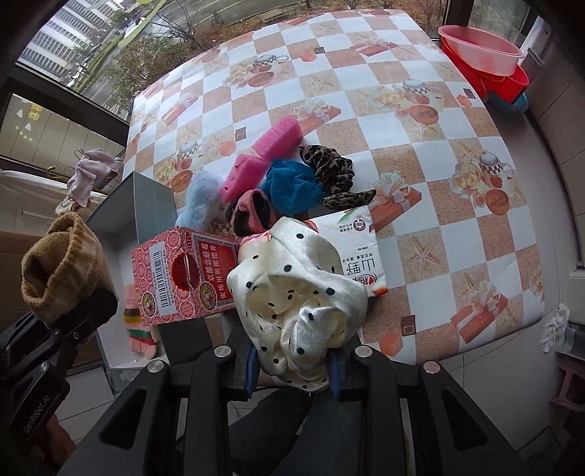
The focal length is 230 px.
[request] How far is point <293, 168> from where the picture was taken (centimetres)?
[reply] Its depth is about 25.8 cm.
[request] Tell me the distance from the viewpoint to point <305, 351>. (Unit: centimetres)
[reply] About 7.6 cm from the camera.
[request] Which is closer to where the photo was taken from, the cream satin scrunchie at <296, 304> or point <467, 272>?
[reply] The nearer one is the cream satin scrunchie at <296, 304>.
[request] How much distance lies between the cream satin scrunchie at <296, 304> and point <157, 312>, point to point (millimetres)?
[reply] I'd say 150 mm.
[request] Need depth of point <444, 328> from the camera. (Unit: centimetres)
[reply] 23.2 cm or so.
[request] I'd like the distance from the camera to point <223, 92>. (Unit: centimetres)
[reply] Estimated at 35.3 cm.
